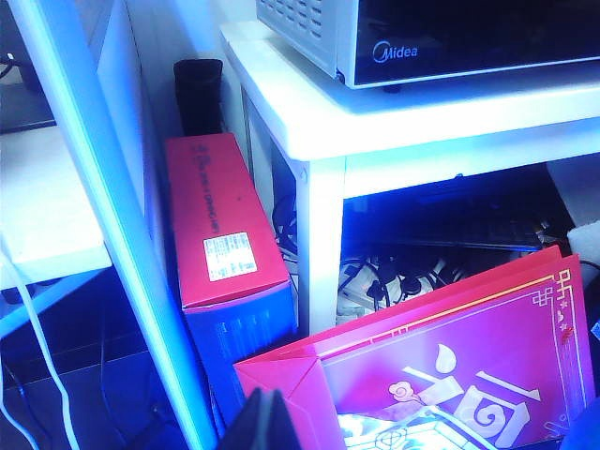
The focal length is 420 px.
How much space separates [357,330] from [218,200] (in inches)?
9.27

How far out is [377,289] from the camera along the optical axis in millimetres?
745

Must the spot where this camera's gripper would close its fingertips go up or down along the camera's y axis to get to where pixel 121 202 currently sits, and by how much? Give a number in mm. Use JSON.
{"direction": "up", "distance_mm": 56}

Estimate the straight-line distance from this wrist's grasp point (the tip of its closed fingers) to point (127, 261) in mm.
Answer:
283

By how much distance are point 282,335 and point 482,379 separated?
24.7 cm

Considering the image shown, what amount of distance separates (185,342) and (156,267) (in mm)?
107

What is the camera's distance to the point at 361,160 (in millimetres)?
427

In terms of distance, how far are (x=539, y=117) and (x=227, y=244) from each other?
355 millimetres

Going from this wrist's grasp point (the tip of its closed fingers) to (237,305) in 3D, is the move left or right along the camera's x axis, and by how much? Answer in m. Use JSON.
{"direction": "left", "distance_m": 0.061}

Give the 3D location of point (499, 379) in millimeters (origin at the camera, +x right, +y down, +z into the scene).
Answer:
(229, 183, 512)

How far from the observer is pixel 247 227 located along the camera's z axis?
19.48 inches

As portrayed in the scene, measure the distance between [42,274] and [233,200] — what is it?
237 mm

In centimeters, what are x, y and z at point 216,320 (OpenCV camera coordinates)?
(-9.2, 9.4, 42.6)

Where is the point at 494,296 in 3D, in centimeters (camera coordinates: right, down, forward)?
(21.1, 8.0, 48.3)

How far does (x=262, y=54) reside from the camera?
0.546m

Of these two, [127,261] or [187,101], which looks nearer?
[127,261]

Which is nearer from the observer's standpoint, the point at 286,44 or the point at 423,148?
the point at 423,148

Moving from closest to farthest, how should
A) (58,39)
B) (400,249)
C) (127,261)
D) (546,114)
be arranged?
(58,39) → (127,261) → (546,114) → (400,249)

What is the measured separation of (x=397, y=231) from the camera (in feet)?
2.622

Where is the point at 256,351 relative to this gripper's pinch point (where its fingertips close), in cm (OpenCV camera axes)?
(-4.7, 10.0, 37.3)

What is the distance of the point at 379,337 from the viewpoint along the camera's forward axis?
0.472 m

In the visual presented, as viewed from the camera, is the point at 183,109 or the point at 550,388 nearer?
the point at 550,388

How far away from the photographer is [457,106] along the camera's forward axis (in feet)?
1.322

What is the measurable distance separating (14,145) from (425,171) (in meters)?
0.473

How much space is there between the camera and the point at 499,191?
2.850ft

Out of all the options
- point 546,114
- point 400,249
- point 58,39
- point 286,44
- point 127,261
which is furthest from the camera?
point 400,249

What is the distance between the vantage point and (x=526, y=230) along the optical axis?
2.530 ft
